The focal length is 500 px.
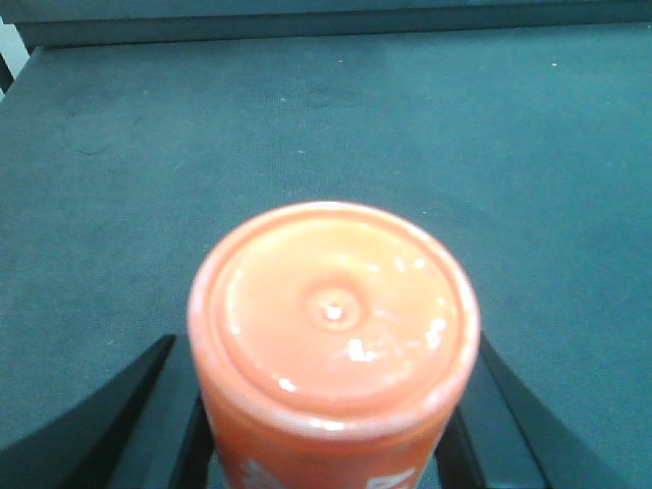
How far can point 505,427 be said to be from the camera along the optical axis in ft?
0.292

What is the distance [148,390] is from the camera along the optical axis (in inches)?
3.83

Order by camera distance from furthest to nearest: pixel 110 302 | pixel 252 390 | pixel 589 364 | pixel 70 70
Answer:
pixel 70 70 → pixel 110 302 → pixel 589 364 → pixel 252 390

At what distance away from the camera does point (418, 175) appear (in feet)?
1.981

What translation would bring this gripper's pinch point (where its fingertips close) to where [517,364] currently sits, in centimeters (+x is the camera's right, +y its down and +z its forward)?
(16.9, 9.0, 31.2)

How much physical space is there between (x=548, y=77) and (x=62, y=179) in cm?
67.4

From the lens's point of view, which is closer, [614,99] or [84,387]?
[84,387]

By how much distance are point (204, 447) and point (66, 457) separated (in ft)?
0.086

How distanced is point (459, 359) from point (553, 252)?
471 mm

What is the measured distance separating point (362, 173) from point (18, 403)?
1.356 feet

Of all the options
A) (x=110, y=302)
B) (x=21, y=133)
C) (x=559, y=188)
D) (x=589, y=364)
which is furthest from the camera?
(x=21, y=133)

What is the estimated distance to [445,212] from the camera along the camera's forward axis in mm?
561

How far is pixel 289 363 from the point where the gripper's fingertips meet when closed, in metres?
0.044

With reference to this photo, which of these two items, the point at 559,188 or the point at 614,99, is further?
the point at 614,99

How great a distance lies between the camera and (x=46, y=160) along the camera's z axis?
64.9 cm

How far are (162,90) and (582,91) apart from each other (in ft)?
1.963

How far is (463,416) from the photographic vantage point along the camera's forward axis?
0.114 m

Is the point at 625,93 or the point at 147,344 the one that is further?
the point at 625,93

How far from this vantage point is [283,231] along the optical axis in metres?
0.096

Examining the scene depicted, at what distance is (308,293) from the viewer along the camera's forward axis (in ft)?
0.283

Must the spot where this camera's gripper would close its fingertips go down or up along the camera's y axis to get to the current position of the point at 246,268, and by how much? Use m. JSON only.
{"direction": "up", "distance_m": 0.022}

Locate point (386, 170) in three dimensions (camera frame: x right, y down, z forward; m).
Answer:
(0.083, -0.063, 0.611)

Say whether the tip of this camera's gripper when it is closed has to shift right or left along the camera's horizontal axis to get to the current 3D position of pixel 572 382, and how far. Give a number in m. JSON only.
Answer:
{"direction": "right", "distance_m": 0.208}

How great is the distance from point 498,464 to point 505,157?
1.905ft

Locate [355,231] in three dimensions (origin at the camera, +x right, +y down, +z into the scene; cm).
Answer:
(0.7, 0.2, 9.6)

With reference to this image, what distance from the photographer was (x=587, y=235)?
1.745 feet

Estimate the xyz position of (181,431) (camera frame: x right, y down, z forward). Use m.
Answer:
(-0.031, 0.047, 0.115)
